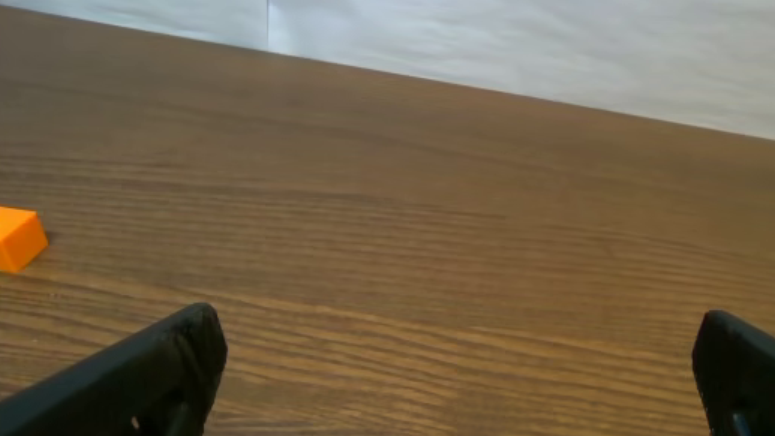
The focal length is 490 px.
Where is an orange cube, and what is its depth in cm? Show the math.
Pixel: (8, 238)
Endpoints: (12, 209), (12, 271)
Span in pixels = 271 - 209 = 62 px
Actual span ≈ 3.7 cm
Depth = focal length * actual span / span in pixels = 490 * 3.7 / 62 = 29.2 cm
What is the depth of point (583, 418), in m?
0.270
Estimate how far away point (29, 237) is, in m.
0.287
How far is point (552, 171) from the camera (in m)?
0.487
